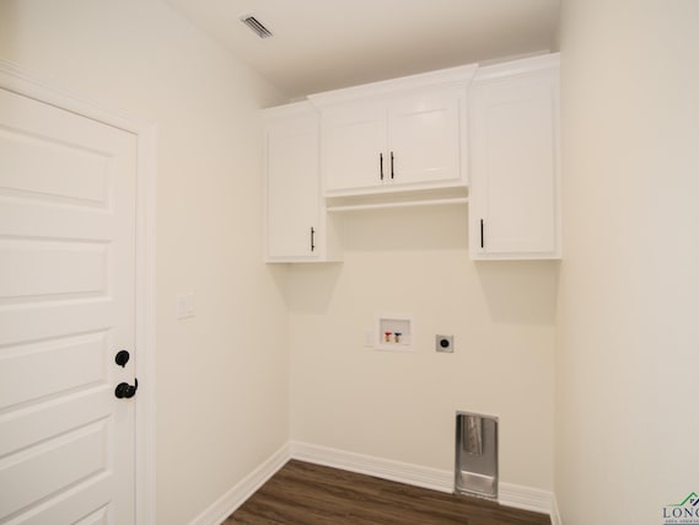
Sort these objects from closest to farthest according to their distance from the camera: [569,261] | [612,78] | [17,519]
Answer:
1. [612,78]
2. [17,519]
3. [569,261]

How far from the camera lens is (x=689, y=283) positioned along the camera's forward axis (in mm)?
688

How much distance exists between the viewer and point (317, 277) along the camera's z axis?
2.83 metres

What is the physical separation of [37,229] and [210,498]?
1.77m

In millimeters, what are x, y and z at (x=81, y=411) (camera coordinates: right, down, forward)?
(-1126, 626, 1487)

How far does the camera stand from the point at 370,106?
7.40 ft

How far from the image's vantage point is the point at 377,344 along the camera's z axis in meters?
2.65

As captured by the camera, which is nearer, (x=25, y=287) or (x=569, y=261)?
(x=25, y=287)

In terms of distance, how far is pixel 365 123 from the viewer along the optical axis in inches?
89.5

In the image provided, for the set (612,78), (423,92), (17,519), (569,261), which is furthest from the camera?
(423,92)

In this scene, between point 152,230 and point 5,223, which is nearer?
point 5,223

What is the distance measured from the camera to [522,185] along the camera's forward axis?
6.42 feet

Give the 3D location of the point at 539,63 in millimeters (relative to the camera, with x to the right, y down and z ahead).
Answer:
(1042, -1088, 1900)

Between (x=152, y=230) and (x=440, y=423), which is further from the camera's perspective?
(x=440, y=423)

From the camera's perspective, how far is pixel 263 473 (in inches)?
101

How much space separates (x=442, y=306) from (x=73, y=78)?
92.0 inches

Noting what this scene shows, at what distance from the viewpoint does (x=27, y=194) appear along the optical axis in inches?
51.9

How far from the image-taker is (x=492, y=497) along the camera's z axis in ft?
7.60

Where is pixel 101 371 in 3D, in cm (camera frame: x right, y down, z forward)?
(-110, 49, 157)

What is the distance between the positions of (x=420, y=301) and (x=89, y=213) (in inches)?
78.7

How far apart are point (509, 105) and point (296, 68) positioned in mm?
1470

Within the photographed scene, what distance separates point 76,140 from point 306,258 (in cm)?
142

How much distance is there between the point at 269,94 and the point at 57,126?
1595mm
